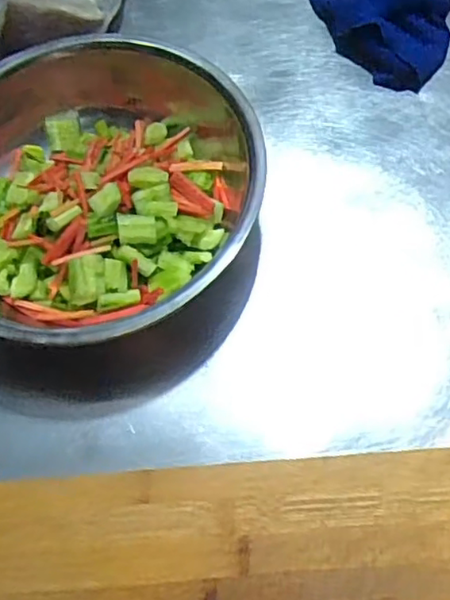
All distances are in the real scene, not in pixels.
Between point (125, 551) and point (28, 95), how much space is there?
1.176 feet

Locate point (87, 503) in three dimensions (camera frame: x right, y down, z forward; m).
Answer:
(-0.086, 0.126, 0.410)

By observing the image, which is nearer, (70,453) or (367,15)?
(70,453)

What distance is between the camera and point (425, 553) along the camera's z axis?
0.382 metres

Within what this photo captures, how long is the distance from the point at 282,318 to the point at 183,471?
0.133m

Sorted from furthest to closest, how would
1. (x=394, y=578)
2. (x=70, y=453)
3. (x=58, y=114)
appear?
(x=58, y=114) → (x=70, y=453) → (x=394, y=578)

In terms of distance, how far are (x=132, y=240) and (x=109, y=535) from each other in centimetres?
19.3

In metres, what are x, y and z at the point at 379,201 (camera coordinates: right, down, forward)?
(0.128, -0.082, 0.507)

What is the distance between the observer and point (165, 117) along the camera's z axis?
0.531 m

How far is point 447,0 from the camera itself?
56.4cm

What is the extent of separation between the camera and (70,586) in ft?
1.292

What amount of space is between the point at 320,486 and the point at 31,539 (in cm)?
18.1

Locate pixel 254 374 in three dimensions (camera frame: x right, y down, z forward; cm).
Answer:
(2.1, 5.2, 45.4)

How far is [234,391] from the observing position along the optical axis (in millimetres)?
451

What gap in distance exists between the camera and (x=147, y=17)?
622mm

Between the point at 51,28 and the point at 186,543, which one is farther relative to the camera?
the point at 51,28

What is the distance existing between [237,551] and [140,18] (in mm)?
504

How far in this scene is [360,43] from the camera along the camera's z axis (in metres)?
0.543

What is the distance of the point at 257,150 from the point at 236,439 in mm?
206

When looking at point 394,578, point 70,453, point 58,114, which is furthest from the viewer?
point 58,114

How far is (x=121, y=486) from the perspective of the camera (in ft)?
1.352

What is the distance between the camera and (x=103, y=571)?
39.5 cm

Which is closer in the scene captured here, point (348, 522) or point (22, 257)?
point (348, 522)
